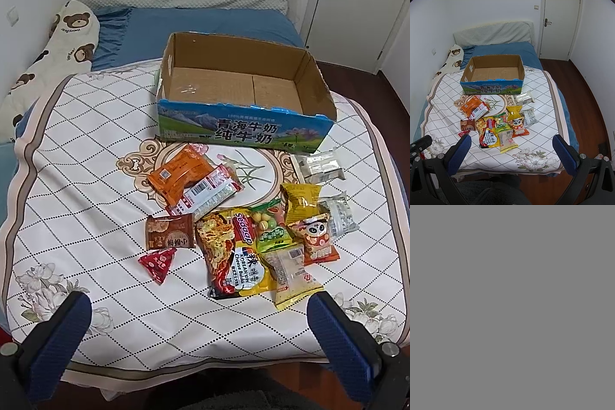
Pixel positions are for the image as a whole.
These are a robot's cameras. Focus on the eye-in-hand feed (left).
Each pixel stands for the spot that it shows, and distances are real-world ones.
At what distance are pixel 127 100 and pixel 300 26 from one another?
1.815 metres

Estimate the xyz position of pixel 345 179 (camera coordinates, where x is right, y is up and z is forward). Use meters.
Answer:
(0.301, 0.056, 0.509)

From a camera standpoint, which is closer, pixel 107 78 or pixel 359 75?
pixel 107 78

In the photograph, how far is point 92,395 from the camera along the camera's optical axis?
2.832 feet

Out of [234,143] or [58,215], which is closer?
[58,215]

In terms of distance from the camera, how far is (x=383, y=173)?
0.520 m

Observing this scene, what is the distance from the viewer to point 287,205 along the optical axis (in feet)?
1.592

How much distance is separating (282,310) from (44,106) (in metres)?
0.633

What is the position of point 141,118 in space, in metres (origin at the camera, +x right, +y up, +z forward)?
(-0.128, 0.177, 0.506)

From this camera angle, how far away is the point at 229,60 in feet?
1.860

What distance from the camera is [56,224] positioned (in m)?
0.404

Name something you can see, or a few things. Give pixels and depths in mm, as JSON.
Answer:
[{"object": "panda packet", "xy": [318, 240], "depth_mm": 459}, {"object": "empty cardboard milk box", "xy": [239, 133], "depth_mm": 472}, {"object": "white packet", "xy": [320, 167], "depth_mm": 514}, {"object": "orange packet", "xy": [180, 175], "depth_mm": 475}, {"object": "quilted bedspread", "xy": [75, 182], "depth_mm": 436}, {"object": "bear-print pillow", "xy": [45, 66], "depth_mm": 986}]

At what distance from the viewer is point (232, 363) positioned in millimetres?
364

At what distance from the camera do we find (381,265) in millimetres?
447

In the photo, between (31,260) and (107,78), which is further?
(107,78)

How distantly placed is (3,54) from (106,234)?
109.5 centimetres

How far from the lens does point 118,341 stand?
36.7 centimetres

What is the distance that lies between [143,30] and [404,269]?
158.4 cm
